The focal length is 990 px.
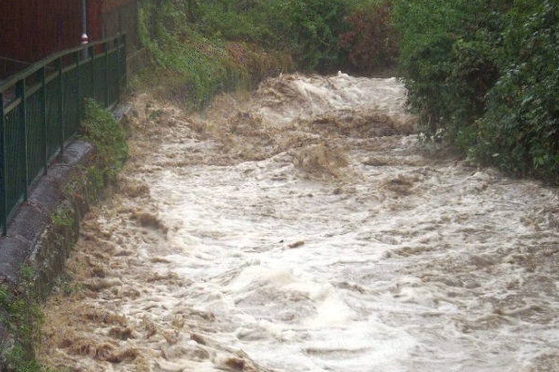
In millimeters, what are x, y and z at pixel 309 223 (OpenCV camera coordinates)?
(372, 464, 12241)

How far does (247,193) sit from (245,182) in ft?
2.69

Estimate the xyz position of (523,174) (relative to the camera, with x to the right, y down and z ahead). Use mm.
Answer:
(3086, -146, 12479)

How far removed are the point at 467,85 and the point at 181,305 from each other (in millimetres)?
7019

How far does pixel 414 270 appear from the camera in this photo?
9.79 metres

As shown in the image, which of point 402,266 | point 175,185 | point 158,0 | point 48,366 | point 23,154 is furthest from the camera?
point 158,0

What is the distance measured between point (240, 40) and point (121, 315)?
18.5m

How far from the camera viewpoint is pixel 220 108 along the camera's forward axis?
21255 millimetres

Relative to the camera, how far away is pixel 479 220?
11.4 metres

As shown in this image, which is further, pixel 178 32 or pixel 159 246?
pixel 178 32

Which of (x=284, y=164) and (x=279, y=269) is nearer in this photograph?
(x=279, y=269)

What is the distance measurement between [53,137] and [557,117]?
18.2ft

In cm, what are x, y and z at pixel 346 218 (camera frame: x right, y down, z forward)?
(84, 41, 1239)

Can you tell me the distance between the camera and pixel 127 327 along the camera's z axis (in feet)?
25.6

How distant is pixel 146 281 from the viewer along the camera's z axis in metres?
9.48

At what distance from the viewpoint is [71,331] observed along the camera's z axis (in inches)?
291

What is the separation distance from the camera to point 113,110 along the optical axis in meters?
16.1

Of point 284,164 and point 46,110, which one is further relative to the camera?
point 284,164

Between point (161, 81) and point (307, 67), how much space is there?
25.9ft

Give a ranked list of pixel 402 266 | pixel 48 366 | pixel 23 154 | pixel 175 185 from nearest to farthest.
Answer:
pixel 48 366 < pixel 23 154 < pixel 402 266 < pixel 175 185

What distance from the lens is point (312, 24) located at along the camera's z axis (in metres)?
26.6

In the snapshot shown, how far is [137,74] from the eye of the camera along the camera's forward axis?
19275 millimetres

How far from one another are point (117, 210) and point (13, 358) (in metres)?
6.38
